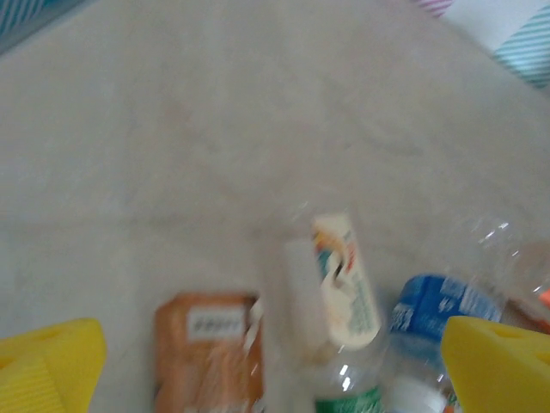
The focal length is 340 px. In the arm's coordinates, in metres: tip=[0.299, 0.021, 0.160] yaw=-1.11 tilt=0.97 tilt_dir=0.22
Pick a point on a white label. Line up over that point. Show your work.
White label: at (209, 323)
Going straight down, the gripper lands at: (217, 354)
Error right in the picture ≈ -0.005 m
Error up in the picture ≈ 0.014 m
Picture right, in the arm's axes = (cos(yaw), sin(yaw)) = (cos(-1.11), sin(-1.11)) = (0.445, -0.896)
Picture up, in the arm's axes = (-sin(yaw), cos(yaw)) = (0.896, 0.445)
Move = error right · picture right + error up · picture up = -0.005 · (0.445, -0.896) + 0.014 · (0.896, 0.445) = (0.010, 0.011) m
New position = tip + move = (0.299, 0.021) + (0.010, 0.011) = (0.309, 0.032) m
Distance to move = √(0.010² + 0.011²) = 0.015 m
Lined up before moving (within 0.02 m)? 0.015 < 0.02, so yes
